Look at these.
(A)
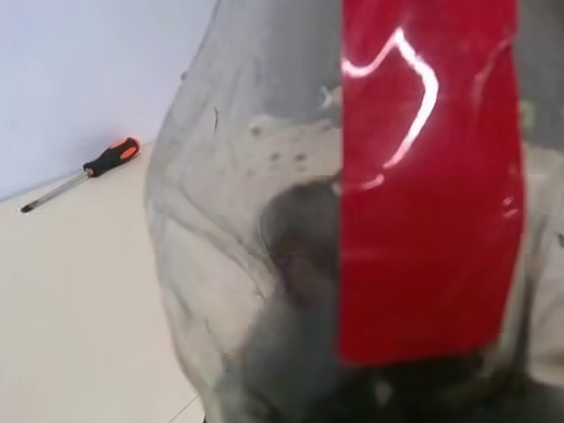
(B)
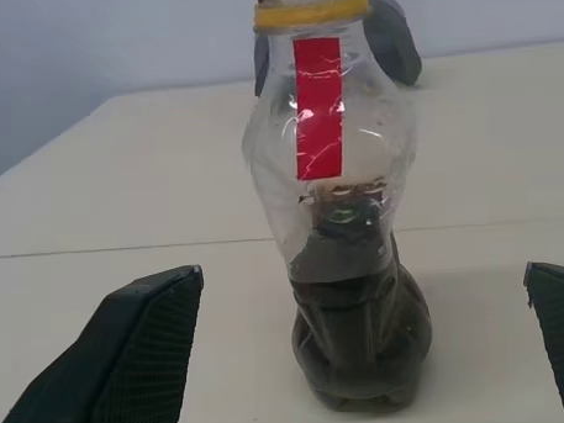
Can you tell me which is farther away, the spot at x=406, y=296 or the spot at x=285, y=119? the spot at x=406, y=296
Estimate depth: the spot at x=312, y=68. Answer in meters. roughly 0.124 meters
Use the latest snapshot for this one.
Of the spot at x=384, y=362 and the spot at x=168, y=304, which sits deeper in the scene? the spot at x=384, y=362
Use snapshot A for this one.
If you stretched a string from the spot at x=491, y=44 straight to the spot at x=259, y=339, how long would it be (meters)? roughly 0.073 meters
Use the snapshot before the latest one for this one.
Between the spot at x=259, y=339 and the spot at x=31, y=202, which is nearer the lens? the spot at x=259, y=339
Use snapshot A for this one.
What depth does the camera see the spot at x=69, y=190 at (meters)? roughly 0.595 meters
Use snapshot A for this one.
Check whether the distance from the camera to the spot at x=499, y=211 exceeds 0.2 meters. nope
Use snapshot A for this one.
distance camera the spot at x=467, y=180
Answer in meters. roughly 0.087 meters
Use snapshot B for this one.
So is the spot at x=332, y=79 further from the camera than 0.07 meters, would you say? yep
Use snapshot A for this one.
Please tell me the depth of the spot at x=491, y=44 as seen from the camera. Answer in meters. roughly 0.092 meters
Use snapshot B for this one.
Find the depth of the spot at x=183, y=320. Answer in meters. roughly 0.092 meters
